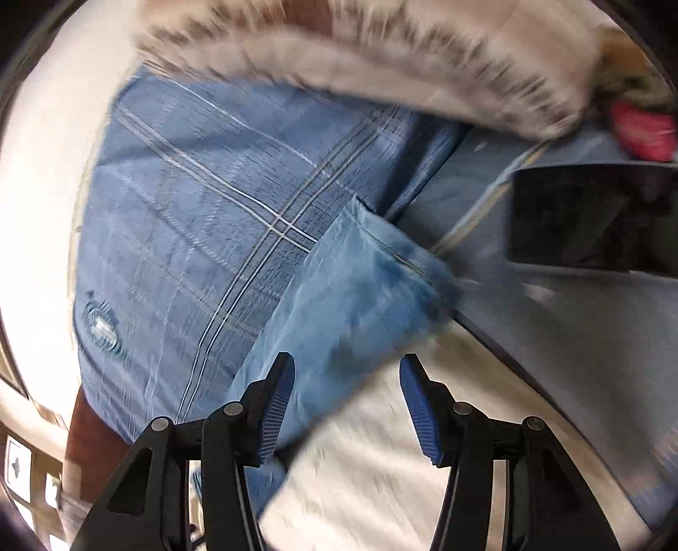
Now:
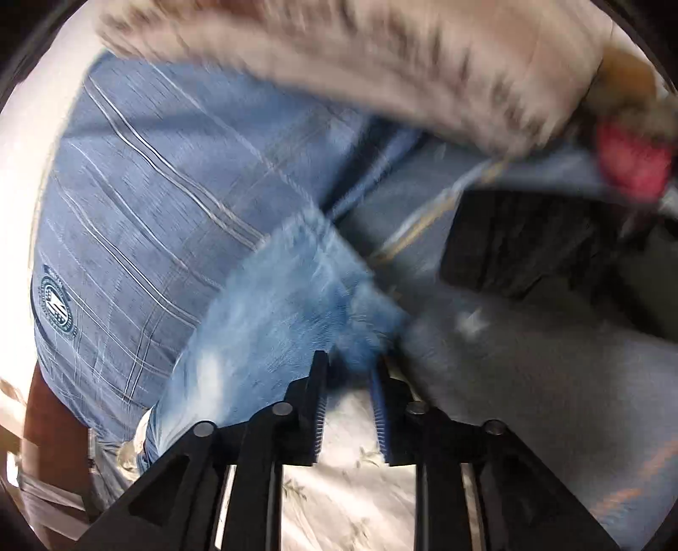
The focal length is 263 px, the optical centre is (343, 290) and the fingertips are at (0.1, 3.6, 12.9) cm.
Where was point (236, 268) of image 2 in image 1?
[295, 273]
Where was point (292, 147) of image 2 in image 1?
[347, 157]
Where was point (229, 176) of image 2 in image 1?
[284, 188]
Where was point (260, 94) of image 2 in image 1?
[306, 109]
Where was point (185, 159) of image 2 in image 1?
[238, 174]
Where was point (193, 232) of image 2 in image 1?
[250, 244]
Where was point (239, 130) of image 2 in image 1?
[291, 144]
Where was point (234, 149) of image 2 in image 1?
[288, 162]
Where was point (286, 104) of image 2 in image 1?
[333, 117]
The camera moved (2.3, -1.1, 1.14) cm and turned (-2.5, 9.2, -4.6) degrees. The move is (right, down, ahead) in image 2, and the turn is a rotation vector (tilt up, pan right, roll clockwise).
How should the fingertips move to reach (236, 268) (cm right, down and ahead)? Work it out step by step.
Match in image 1: (295, 273)
Lens distortion: too large to triangulate
Estimated depth ≈ 29.4 cm
Right of the camera ≈ -12.8 cm
Down from the camera ≈ -2.6 cm
From the fingertips = (right, down, depth) − fingertips = (-12.8, -2.6, 29.4) − (0.1, 3.6, 12.9) = (-12.9, -6.2, 16.5) cm
Between the fingers? no
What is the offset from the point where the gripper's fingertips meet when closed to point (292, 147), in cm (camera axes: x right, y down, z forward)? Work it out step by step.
Match in image 1: (347, 157)
Lens distortion: too large to triangulate
Estimated depth ≈ 22.5 cm
Right of the camera ≈ -5.0 cm
Down from the camera ≈ -13.9 cm
From the fingertips = (right, down, depth) − fingertips = (-5.0, -13.9, 22.5) − (0.1, 3.6, 12.9) = (-5.1, -17.5, 9.6) cm
Between the fingers? no
